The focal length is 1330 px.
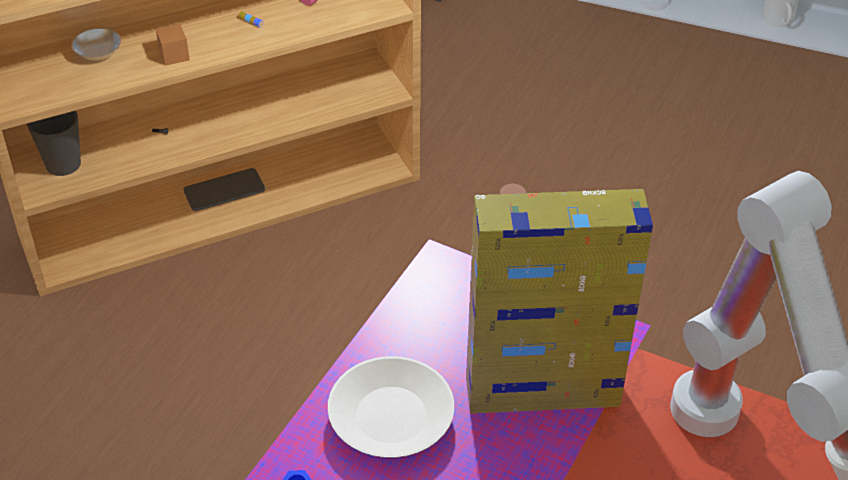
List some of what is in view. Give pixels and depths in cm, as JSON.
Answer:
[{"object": "box", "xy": [554, 298], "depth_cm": 144.8}]

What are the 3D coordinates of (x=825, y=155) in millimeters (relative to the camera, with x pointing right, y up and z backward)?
(862, 182, -2849)

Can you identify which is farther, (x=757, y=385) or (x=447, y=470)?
(x=757, y=385)

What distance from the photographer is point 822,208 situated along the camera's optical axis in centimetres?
130.0

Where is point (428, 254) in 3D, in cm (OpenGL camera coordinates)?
(0.6, -1.9, -177.3)

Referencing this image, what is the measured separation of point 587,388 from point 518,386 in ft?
0.272

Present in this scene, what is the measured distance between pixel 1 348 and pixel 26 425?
0.639 feet

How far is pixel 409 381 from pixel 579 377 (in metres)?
0.208

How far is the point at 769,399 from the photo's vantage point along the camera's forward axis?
63.13 inches

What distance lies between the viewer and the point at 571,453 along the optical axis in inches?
60.83

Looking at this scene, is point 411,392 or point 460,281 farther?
point 460,281

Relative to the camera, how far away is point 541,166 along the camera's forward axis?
2818 millimetres

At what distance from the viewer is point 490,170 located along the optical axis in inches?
110.54

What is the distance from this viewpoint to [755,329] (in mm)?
1469

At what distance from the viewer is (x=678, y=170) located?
281.2 centimetres

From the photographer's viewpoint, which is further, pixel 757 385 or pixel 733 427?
pixel 757 385

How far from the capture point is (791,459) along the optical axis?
154.1cm

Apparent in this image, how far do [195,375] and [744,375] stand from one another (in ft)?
3.279
